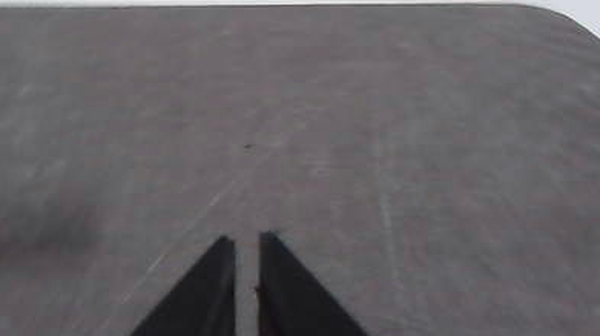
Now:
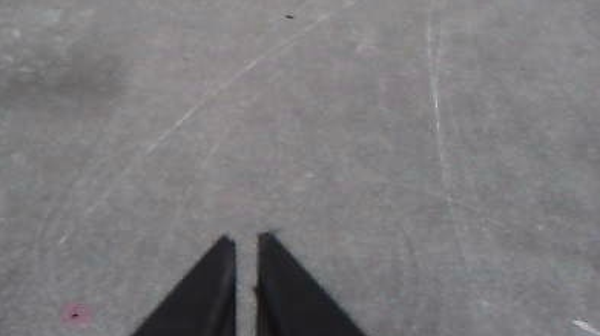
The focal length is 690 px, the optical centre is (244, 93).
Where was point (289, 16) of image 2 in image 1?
[247, 145]
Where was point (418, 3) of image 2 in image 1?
[365, 119]
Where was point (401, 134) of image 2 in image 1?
[356, 258]
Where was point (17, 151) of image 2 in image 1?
[1, 318]
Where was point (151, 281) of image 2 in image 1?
out of view
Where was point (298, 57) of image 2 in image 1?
[258, 188]
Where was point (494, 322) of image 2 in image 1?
out of view
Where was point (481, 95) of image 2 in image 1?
[427, 209]
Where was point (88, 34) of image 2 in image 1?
[61, 187]
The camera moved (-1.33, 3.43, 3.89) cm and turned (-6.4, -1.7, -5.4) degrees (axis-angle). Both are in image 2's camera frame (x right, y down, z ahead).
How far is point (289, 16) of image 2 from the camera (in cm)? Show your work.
In image 1: (247, 145)
Lens distortion: small
Corrected for the turn = (247, 145) rotated by (6.4, 1.7, 5.4) degrees = (266, 69)
Shift in y = 69 - 16 = 53 px
Pixels from centre = 69 - 93 = -24 px
Depth = (focal length * move down - pixels from centre * move ahead) / shift = (690 * 3.43 - (-24) * 3.89) / 53 = (2366.7 - (-93.36)) / 53 = 2460.06 / 53 = 46.4 cm
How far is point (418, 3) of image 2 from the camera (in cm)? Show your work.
In image 1: (365, 119)
Lens distortion: small
Corrected for the turn = (365, 119) rotated by (6.4, 1.7, 5.4) degrees = (387, 54)
Shift in y = 54 - 3 = 51 px
Pixels from centre = 54 - 93 = -39 px
Depth = (focal length * move down - pixels from centre * move ahead) / shift = (690 * 3.43 - (-39) * 3.89) / 51 = (2366.7 - (-151.71)) / 51 = 2518.41 / 51 = 49.4 cm
